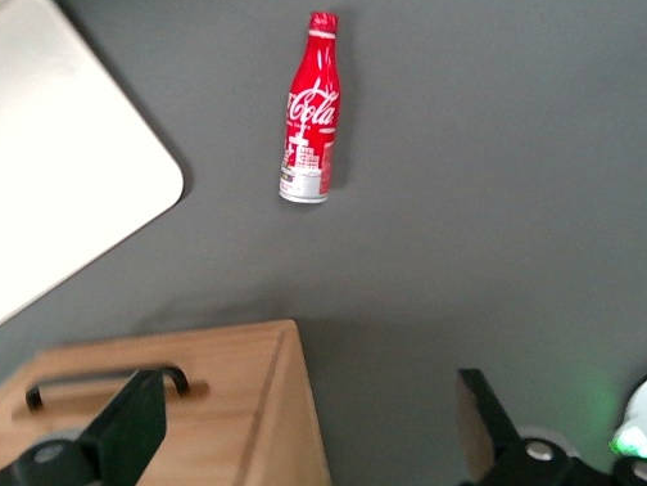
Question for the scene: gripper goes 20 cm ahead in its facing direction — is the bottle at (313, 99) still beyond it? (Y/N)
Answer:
Y
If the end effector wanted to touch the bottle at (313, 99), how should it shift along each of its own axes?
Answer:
left: 1.3 cm, up: 11.5 cm and forward: 33.0 cm
